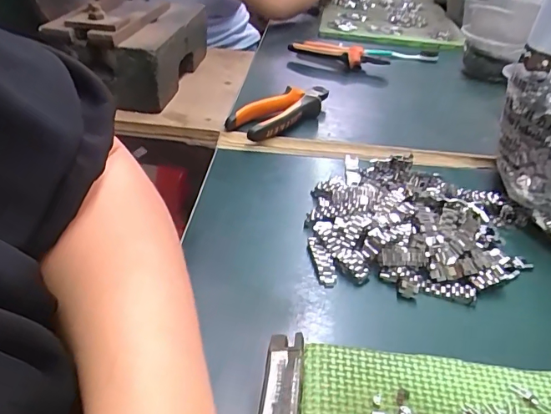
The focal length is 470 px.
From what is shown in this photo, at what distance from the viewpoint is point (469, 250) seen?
361mm

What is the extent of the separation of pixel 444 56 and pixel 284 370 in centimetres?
74.8

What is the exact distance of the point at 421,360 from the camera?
27.9cm

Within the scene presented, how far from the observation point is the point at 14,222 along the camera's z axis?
0.217 metres

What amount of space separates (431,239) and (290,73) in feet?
1.532

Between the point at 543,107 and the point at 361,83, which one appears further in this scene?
the point at 361,83

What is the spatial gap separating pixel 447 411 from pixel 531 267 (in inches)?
6.66

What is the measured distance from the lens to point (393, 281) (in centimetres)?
34.0

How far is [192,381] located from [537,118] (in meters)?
0.350

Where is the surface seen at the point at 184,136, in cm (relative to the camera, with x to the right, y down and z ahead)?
(-10.9, -8.5, 56.8)

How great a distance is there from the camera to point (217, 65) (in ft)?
2.462

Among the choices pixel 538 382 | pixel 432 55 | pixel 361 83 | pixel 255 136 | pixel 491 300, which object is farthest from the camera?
pixel 432 55

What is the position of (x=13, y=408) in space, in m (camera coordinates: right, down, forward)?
(-0.088, 0.068, 0.158)

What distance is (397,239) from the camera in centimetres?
35.5

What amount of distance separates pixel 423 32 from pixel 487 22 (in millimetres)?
224

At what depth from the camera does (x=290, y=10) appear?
1135mm

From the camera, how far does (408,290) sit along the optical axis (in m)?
0.333

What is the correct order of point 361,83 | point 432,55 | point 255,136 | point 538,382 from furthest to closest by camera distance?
point 432,55
point 361,83
point 255,136
point 538,382

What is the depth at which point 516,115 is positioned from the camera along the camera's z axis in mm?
411

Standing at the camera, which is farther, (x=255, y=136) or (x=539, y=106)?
(x=255, y=136)

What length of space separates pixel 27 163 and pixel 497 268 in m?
0.315

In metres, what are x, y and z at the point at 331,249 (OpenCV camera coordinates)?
(0.043, 0.032, 0.358)

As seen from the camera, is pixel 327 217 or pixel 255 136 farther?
pixel 255 136
